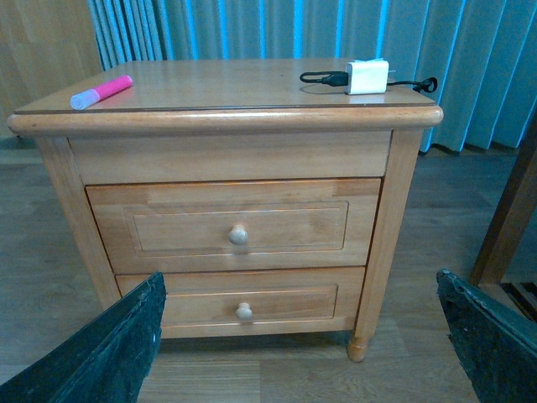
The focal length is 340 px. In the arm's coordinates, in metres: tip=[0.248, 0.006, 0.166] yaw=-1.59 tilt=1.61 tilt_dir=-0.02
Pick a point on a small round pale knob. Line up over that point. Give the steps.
Small round pale knob: at (239, 235)
Where the gripper would land: below the image
Offset right in the image ≈ -0.053 m
Offset up in the image ≈ 0.297 m
Image right, in the arm's axes = (cos(yaw), sin(yaw)) = (cos(-1.59), sin(-1.59)) = (-0.019, -1.000)
Image up, in the arm's axes = (-sin(yaw), cos(yaw)) = (1.000, -0.019)
Move = offset right × image right + offset up × image up = -0.053 × (-0.019, -1.000) + 0.297 × (1.000, -0.019) = (0.298, 0.047) m
Target = tip + move = (0.248, 0.006) + (0.298, 0.047) = (0.546, 0.053) m
Length of the move = √(0.298² + 0.047²) = 0.302 m
Lined up to begin with (within 0.02 m)? 0.302 ≥ 0.02, so no
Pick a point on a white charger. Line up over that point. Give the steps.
White charger: at (367, 75)
Where the gripper would land: below the image
Offset right in the image ≈ 0.113 m
Offset up in the image ≈ 0.358 m
Image right, in the arm's axes = (cos(yaw), sin(yaw)) = (cos(-1.59), sin(-1.59)) = (-0.019, -1.000)
Image up, in the arm's axes = (-sin(yaw), cos(yaw)) = (1.000, -0.019)
Move = offset right × image right + offset up × image up = 0.113 × (-0.019, -1.000) + 0.358 × (1.000, -0.019) = (0.356, -0.120) m
Target = tip + move = (0.248, 0.006) + (0.356, -0.120) = (0.604, -0.114) m
Length of the move = √(0.356² + (-0.120)²) = 0.376 m
Lined up to begin with (within 0.02 m)? 0.376 ≥ 0.02, so no
